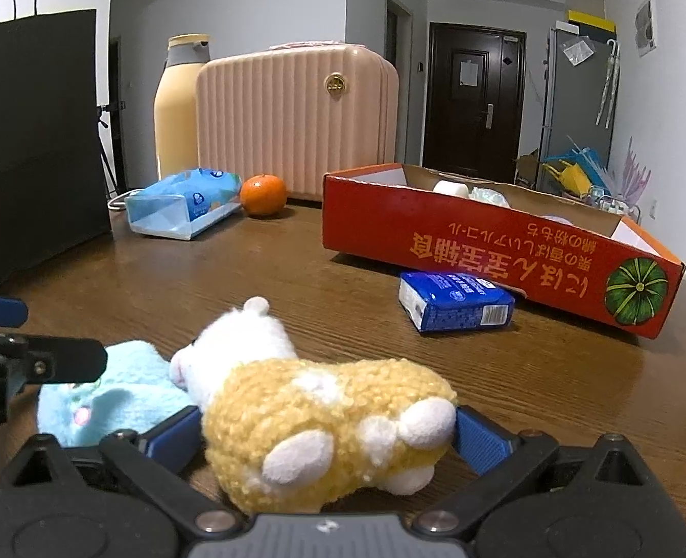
(1) Depth of the yellow plush located at (328,427) from the viewer? Measure in cm.
Solution: 10.5 cm
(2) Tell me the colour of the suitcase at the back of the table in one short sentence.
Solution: The suitcase is pale pink.
(3) Which has the larger depth value, the surface at (505,326) or the surface at (155,51)?
Solution: the surface at (155,51)
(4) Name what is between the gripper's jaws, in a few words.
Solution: A yellow and white plush toy
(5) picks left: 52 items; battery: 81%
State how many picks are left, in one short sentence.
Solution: There are 52 items left to pick.
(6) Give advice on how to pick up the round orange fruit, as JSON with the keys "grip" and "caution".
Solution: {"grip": "close the jaws gently around its sides", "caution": "avoid squeezing hard, as it may bruise or roll away"}
